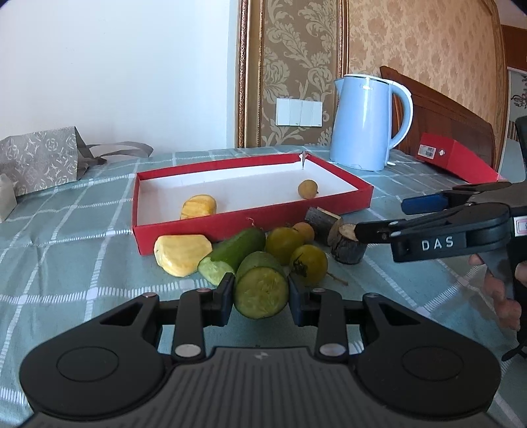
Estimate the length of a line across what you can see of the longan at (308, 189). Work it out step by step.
True span ≈ 3.0 cm
Opposite edges: (297, 189), (317, 189)
Apparent span = 317 − 297 = 20 px
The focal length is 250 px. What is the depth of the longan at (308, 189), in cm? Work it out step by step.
Depth = focal length × true span / apparent span = 250 × 3.0 / 20 = 37.5 cm
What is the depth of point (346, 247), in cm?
22.6
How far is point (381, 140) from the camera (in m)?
0.52
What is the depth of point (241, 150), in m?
0.63
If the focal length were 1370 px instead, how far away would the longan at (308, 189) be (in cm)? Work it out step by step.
Depth = focal length × true span / apparent span = 1370 × 3.0 / 20 = 205.5 cm
